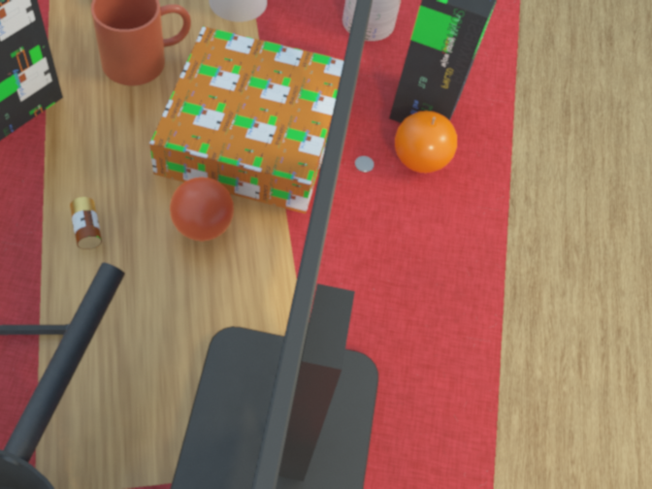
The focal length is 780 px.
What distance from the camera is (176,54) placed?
0.966m

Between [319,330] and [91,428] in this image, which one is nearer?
[319,330]

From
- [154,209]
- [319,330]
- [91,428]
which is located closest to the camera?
[319,330]

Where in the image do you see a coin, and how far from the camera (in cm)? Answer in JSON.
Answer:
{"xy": [364, 164], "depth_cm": 90.8}

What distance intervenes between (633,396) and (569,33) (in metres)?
1.159

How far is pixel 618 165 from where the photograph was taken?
2183 millimetres

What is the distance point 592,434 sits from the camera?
1.774m

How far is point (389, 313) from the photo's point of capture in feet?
2.674

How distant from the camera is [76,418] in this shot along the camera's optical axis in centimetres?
72.1

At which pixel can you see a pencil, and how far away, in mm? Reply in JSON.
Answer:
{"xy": [20, 329], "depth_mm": 749}

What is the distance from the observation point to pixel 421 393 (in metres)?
0.774

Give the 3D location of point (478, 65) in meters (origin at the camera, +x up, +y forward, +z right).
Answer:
(0.229, 1.012, 0.195)

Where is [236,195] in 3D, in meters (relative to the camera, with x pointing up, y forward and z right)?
(0.054, 0.867, -0.100)

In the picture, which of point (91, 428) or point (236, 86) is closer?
point (91, 428)

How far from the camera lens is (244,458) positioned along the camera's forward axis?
711 millimetres

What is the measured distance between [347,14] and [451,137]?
23.7 centimetres

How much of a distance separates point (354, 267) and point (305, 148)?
0.451ft

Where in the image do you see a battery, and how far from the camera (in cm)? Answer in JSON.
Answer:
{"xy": [85, 223], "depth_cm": 79.9}

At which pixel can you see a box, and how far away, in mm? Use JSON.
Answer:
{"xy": [248, 118], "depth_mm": 853}

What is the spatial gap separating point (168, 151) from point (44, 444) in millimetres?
320

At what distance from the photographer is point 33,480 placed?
623 mm
